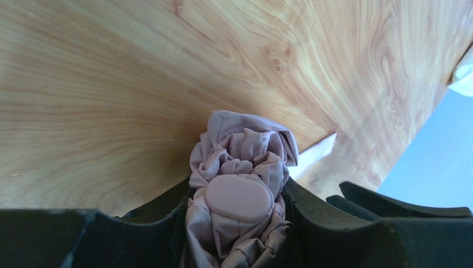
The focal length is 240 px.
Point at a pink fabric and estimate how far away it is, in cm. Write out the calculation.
Location: (245, 150)
Edges: (195, 187), (280, 195)
Apparent size = sqrt((280 - 195)^2 + (195 - 187)^2) = 85 px
Real size: about 3.5 cm
Depth = focal length * real size / apparent size = 240 * 3.5 / 85 = 9.9 cm
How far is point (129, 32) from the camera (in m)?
0.087
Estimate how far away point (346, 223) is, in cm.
6.4
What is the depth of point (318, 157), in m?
0.266
